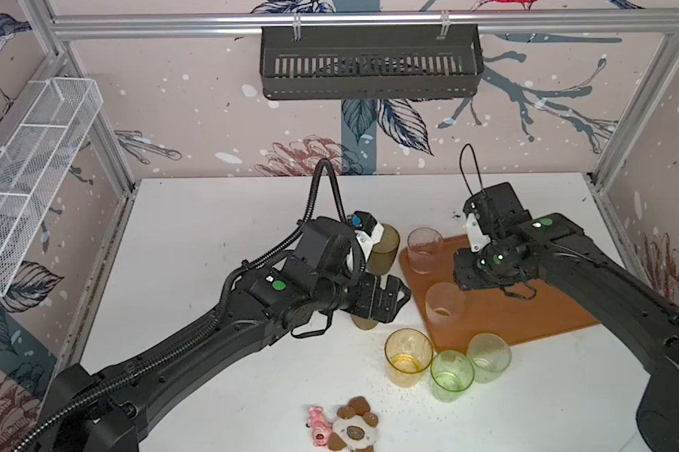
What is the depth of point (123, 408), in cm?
43.0
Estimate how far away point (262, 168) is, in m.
1.242
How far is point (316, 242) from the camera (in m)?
0.610
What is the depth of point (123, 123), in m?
1.135
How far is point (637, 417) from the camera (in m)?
0.508
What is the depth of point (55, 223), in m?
0.992
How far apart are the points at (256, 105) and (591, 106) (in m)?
0.744
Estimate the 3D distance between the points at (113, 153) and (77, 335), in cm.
43.4
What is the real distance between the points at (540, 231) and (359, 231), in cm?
24.0
